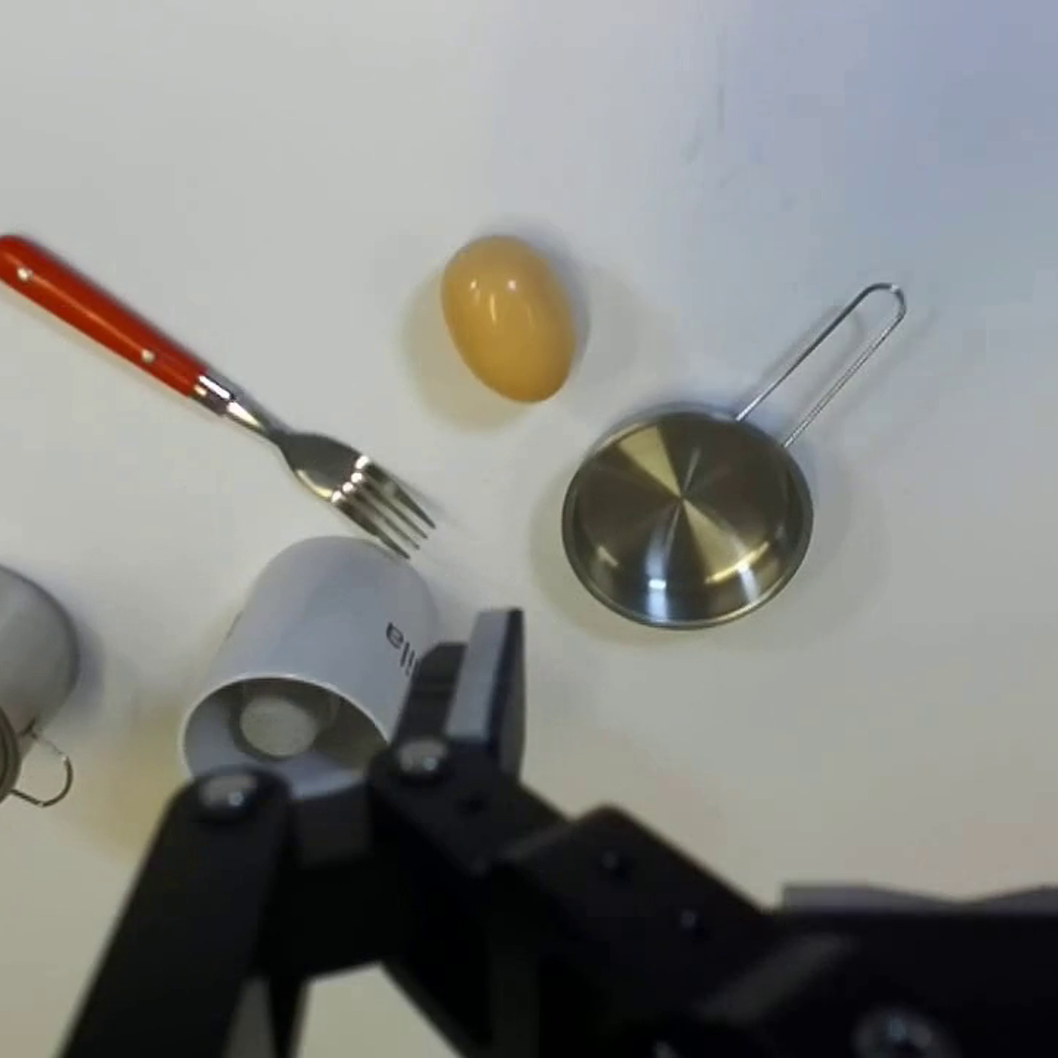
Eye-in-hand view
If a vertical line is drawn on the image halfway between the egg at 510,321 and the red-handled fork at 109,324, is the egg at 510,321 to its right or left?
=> Right
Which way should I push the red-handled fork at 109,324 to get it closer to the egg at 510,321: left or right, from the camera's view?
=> Right
